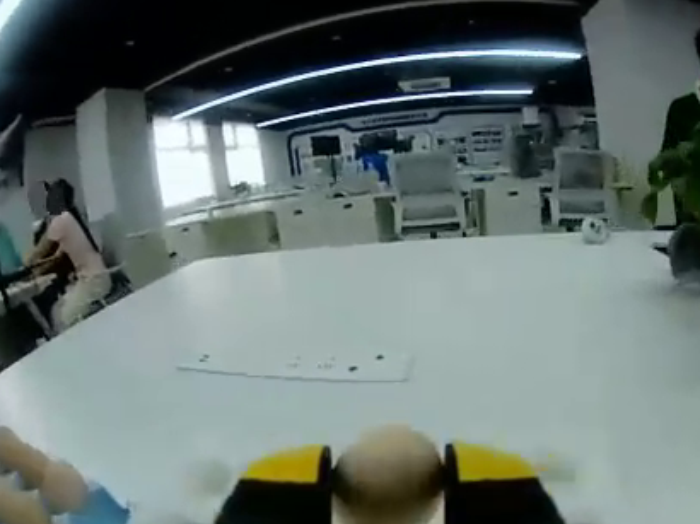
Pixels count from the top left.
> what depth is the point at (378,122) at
Approximately 5.42m
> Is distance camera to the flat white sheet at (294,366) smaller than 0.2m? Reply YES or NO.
NO
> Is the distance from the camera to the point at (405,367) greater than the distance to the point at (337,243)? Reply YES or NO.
NO
